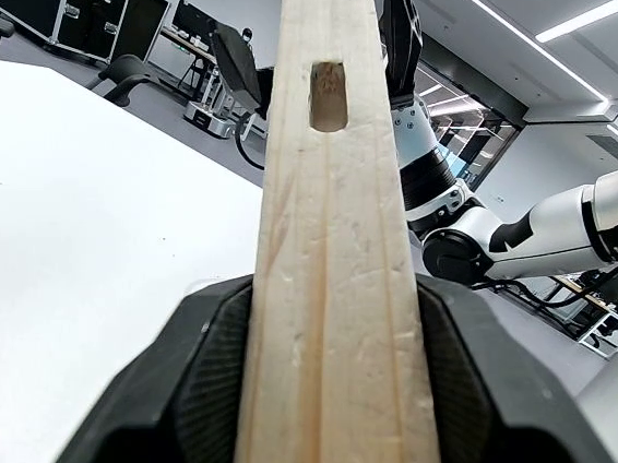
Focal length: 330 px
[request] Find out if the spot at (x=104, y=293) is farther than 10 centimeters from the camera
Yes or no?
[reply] Yes
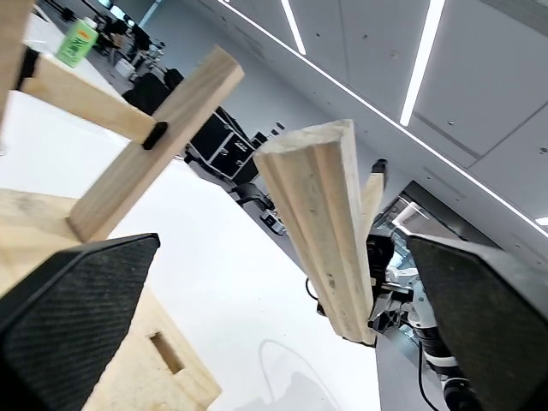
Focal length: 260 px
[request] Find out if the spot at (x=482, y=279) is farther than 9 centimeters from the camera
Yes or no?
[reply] No
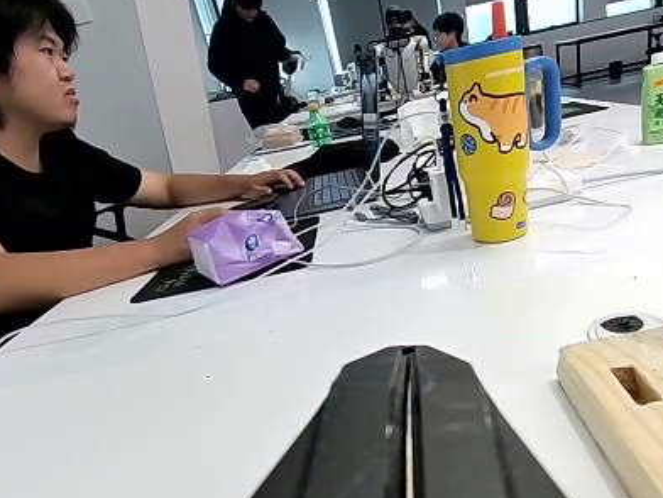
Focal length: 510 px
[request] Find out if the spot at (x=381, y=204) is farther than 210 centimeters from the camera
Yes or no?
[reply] No
